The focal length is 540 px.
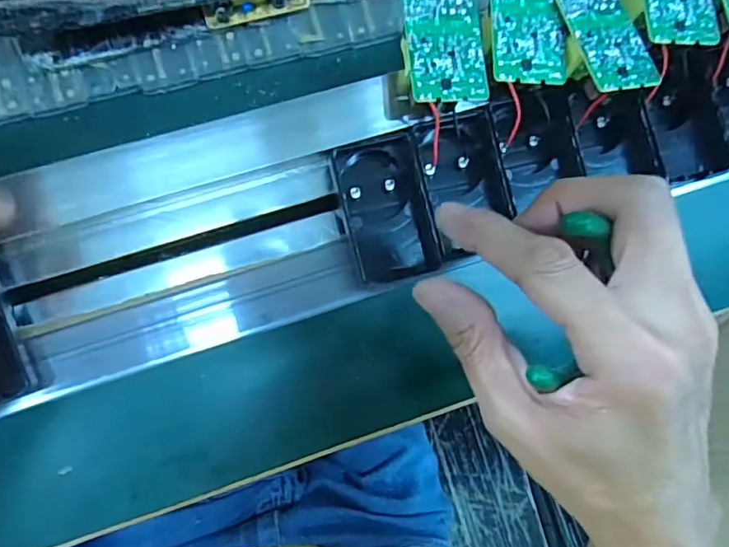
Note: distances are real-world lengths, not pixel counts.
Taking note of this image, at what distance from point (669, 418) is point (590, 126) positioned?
7.63 inches

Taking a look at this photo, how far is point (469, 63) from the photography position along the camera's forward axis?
270 millimetres

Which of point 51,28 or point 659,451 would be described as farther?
point 51,28

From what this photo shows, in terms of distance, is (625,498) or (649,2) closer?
(625,498)

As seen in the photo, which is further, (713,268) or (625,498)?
(713,268)

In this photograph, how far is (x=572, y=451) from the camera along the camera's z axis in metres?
0.20

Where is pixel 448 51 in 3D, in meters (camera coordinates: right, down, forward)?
(0.039, -0.106, 0.270)

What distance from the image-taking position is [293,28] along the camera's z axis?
13.32 inches

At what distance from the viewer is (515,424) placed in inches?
8.19

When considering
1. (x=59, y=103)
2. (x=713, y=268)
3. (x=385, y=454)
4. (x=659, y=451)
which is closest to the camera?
(x=659, y=451)

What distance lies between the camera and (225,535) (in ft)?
1.31

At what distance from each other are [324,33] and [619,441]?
281 millimetres

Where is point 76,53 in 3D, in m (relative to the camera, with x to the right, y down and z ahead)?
(-0.169, -0.127, 0.307)

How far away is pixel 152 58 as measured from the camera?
320 millimetres

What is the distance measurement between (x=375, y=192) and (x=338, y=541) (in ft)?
0.96

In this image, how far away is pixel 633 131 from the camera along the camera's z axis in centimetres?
30.9

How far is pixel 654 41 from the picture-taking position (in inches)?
11.36

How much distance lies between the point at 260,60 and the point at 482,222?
0.662ft

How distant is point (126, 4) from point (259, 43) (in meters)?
0.08

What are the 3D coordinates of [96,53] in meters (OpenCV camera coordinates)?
(-0.158, -0.128, 0.309)

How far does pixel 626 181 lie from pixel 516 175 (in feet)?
0.39

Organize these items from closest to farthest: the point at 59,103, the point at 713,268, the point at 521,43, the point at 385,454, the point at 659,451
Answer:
the point at 659,451 < the point at 521,43 < the point at 59,103 < the point at 713,268 < the point at 385,454

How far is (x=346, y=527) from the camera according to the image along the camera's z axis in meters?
0.43
